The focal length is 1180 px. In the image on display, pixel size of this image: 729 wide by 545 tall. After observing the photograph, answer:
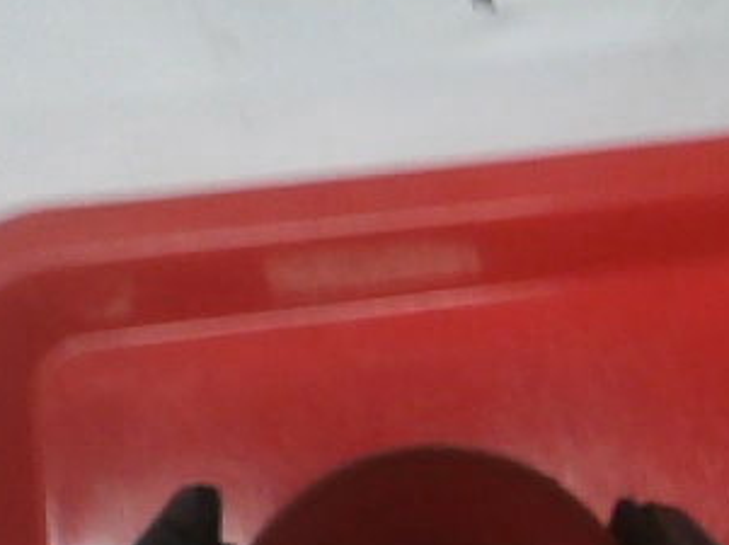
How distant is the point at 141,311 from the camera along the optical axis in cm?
25.6

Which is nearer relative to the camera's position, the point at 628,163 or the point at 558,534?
the point at 558,534

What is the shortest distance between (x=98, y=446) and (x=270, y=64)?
0.312ft

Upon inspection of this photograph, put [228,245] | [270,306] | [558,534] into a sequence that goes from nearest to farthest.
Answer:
1. [558,534]
2. [228,245]
3. [270,306]

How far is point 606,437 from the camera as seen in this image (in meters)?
0.26

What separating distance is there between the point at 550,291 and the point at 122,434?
100mm

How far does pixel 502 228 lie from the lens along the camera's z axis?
24.2 cm

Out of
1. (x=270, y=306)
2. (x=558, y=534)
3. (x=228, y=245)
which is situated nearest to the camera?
(x=558, y=534)

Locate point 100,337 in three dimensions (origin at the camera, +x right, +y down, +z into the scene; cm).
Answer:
(-5.7, 1.4, 26.2)

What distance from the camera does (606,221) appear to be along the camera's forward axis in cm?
24.5

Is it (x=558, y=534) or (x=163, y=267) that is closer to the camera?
(x=558, y=534)

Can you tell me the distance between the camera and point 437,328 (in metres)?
0.27

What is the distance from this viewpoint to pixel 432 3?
0.929 ft

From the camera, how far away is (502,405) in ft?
0.86

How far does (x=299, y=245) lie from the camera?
240 mm

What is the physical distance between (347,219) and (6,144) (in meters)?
0.09

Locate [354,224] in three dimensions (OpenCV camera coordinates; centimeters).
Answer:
(-0.2, -1.0, 23.8)

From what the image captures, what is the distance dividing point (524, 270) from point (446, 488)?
16.0 cm

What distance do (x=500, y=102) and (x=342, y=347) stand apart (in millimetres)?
68

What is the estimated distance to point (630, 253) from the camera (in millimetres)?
257

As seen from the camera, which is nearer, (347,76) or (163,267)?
(163,267)

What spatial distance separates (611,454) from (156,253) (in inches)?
4.25

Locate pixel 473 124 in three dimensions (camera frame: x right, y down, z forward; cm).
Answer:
(2.5, -3.4, 27.6)
